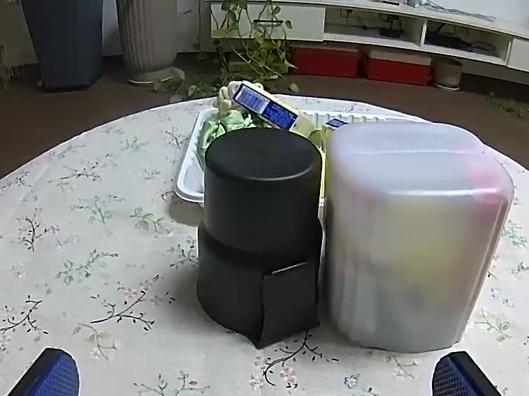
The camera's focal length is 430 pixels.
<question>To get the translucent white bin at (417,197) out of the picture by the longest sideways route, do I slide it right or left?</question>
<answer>left</answer>
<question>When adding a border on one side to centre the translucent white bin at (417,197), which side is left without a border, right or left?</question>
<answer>left</answer>
